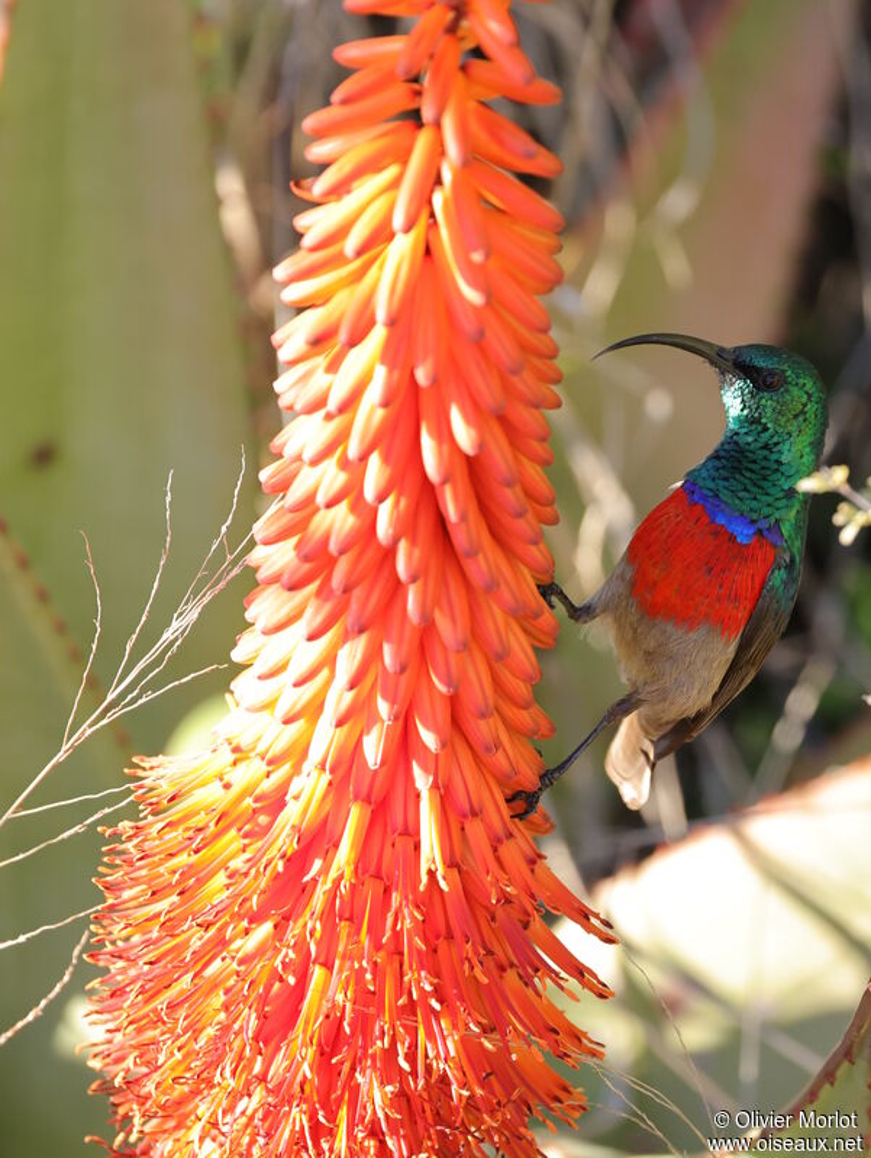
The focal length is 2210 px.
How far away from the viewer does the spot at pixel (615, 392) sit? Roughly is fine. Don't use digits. six hundred two millimetres
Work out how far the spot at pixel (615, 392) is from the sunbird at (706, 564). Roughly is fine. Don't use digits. one hundred sixty-six millimetres
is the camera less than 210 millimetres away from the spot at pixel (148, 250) no
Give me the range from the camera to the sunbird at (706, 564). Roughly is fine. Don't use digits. four hundred forty-three millimetres
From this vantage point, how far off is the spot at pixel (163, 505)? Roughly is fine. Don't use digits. four hundred seventy-seven millimetres
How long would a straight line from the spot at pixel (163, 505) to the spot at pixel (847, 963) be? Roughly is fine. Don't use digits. one hundred seventy-two millimetres
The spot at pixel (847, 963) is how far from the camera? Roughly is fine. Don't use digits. four hundred twenty-three millimetres
